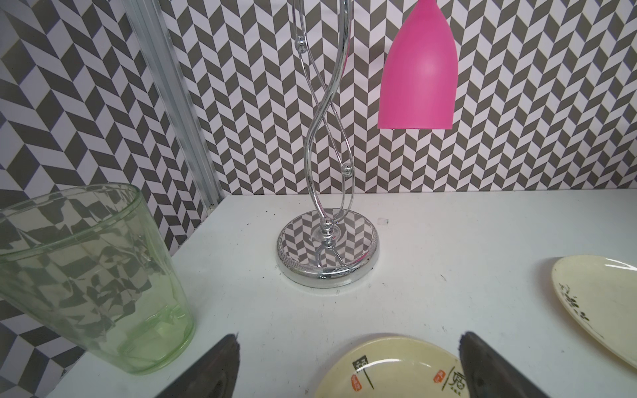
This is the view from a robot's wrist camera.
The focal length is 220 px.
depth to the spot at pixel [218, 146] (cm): 44.5
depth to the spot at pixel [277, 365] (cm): 21.2
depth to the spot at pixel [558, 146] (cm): 44.1
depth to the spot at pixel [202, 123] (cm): 41.8
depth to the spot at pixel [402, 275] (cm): 29.9
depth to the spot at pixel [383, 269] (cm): 30.7
